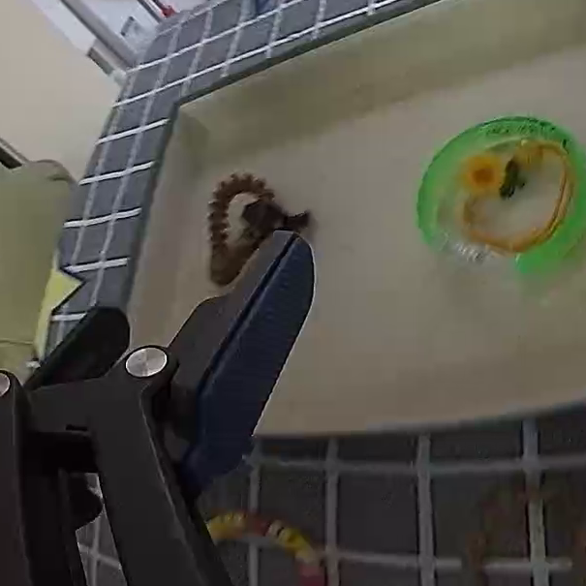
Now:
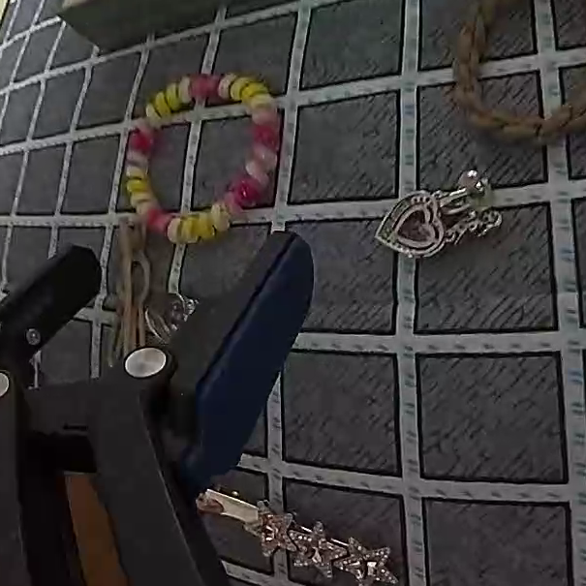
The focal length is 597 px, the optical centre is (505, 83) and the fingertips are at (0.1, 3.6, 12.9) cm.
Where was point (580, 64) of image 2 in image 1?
[566, 571]
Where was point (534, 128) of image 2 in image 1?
out of view
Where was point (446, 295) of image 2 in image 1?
out of view
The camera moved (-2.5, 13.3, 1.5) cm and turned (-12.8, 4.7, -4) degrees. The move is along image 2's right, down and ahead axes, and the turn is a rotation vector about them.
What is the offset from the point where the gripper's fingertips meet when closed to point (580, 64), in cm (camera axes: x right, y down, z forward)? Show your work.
In image 1: (566, 571)
Lens distortion: too large to triangulate
Depth by eye ~ 16.9 cm
Right of the camera = (x - centre x) * depth / focal length = (580 - 505) * 16.9 / 597 = 2.1 cm
Down from the camera = (y - centre y) * depth / focal length = (64 - 83) * 16.9 / 597 = -0.5 cm
From the fingertips = (right, down, depth) - fingertips = (2.1, -0.5, 16.9) - (0.1, 3.6, 12.9) = (2.0, -4.1, 4.0) cm
Would closing now pinch that exact spot? no
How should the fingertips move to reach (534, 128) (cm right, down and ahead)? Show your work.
In image 1: out of view, so can't triangulate
Depth by eye ~ 15.8 cm
Right of the camera = (x - centre x) * depth / focal length = (534 - 505) * 15.8 / 597 = 0.8 cm
Down from the camera = (y - centre y) * depth / focal length = (128 - 83) * 15.8 / 597 = 1.2 cm
From the fingertips = (right, down, depth) - fingertips = (0.8, 1.2, 15.8) - (0.1, 3.6, 12.9) = (0.7, -2.4, 2.9) cm
Would closing now pinch that exact spot? no
